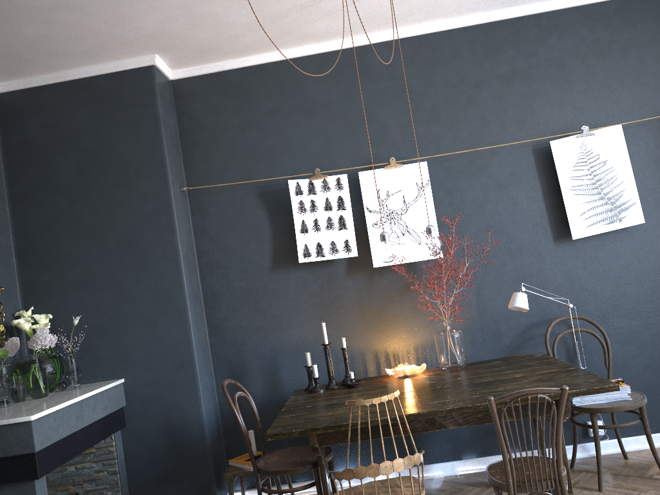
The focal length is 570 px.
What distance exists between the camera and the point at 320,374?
3864 millimetres

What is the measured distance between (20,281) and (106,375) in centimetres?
84

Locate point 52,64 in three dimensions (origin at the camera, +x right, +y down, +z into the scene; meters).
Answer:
(-1.75, -1.21, 3.61)

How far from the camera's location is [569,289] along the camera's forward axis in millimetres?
3774

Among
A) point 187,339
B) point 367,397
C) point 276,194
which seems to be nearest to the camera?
point 367,397

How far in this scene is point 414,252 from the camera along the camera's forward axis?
374 cm

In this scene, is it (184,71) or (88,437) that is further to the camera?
(184,71)

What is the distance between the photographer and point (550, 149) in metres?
3.82

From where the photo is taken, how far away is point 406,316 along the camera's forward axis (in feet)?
12.6

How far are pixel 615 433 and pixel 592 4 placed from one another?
285 centimetres

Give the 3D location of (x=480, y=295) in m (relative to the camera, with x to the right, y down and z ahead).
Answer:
(1.00, 0.26, 3.81)

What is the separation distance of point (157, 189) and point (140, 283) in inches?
24.2

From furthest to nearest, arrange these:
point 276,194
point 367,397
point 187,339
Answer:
point 276,194 → point 187,339 → point 367,397

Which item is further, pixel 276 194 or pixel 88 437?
pixel 276 194

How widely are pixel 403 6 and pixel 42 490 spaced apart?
3.35 metres

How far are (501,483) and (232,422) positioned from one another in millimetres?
2008

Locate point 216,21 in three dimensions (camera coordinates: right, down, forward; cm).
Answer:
(-67, -139, 339)

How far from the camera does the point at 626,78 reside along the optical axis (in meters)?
3.80

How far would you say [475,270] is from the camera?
3.82m

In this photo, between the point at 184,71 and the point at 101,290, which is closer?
the point at 101,290

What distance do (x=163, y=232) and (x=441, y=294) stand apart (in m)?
1.87

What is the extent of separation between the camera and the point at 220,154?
3.97 meters

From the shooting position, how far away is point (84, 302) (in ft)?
12.1
